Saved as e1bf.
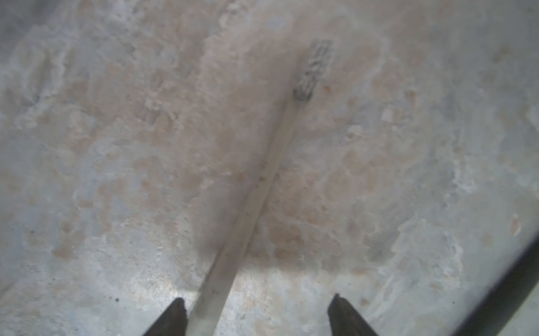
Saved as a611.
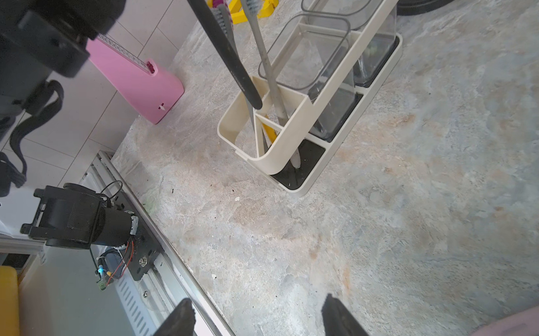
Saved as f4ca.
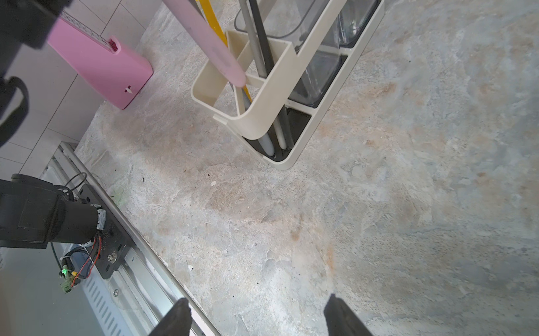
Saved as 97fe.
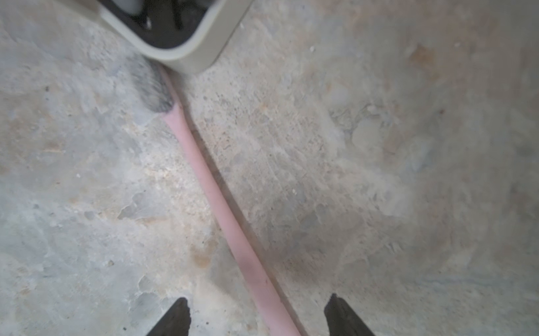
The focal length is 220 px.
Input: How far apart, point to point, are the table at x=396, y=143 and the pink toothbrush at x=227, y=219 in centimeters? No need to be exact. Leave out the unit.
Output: 8
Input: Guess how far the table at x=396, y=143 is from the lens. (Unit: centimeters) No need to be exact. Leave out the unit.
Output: 10
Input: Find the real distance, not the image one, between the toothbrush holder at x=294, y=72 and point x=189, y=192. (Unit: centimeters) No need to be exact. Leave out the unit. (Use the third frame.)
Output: 23
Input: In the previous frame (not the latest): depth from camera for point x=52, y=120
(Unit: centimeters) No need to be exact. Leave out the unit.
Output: 54
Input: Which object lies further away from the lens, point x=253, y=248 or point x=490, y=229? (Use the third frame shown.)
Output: point x=253, y=248
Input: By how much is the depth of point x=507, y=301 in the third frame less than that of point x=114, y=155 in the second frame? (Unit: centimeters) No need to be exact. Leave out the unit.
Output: 41
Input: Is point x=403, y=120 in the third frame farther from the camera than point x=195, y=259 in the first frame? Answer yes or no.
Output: Yes
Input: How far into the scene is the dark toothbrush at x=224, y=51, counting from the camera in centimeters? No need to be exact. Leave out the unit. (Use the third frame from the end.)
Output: 17
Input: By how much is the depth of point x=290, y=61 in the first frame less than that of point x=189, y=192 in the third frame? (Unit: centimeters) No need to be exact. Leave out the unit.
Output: 24
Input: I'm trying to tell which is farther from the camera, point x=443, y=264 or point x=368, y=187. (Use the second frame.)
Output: point x=368, y=187
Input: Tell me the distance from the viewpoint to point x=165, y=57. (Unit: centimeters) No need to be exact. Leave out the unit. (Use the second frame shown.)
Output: 64
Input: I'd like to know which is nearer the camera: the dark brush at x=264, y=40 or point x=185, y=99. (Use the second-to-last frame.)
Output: dark brush at x=264, y=40
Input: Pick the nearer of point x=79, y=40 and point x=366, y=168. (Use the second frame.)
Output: point x=79, y=40
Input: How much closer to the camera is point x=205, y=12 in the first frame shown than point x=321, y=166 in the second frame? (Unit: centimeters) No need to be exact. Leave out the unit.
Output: 20
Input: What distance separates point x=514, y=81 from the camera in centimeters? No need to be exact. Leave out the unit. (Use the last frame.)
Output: 9
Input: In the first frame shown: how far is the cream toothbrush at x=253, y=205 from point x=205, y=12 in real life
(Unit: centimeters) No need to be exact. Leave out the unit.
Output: 8
